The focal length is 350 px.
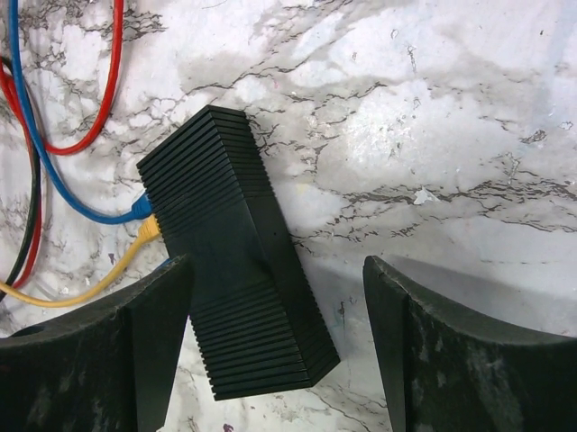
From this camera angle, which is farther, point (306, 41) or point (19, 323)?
point (19, 323)

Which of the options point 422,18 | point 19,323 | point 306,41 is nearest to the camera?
point 422,18

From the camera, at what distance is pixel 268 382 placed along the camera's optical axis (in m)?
0.165

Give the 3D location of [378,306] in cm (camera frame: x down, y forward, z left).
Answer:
(3.1, 12.4, -3.1)

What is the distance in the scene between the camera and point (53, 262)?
1.074ft

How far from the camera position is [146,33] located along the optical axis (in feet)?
0.754

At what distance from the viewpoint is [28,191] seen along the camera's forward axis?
1.122ft

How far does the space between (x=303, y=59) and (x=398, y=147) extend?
0.065 metres

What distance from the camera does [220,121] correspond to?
6.80 inches

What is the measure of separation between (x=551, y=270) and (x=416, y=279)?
48 mm

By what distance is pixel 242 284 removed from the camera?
169 mm

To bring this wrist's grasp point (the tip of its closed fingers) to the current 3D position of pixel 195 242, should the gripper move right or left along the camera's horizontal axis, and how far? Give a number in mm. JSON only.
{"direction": "left", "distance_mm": 44}

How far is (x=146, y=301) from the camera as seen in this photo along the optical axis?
0.102 metres

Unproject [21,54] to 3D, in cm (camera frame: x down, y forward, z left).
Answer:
(-15.3, 32.5, 25.1)

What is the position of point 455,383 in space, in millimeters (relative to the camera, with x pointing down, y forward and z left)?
(31, 65, -31)

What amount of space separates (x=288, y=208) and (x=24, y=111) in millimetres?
274

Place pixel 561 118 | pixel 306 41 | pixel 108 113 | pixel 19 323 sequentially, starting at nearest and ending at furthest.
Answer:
pixel 561 118
pixel 306 41
pixel 108 113
pixel 19 323

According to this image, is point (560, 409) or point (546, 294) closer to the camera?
point (560, 409)

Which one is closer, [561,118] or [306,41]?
[561,118]

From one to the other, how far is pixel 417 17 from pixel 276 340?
15.1 cm

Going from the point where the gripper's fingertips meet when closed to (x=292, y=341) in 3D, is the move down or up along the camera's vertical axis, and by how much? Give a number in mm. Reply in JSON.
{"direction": "down", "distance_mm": 35}

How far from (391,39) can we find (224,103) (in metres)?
0.096

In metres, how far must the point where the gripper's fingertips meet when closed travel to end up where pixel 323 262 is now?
0.034

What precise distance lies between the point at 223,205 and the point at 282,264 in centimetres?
4.0

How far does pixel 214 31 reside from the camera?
0.654 feet

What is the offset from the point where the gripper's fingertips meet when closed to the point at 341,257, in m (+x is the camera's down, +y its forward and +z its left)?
(-0.001, 0.021, -0.030)

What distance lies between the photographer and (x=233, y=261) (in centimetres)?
17.1
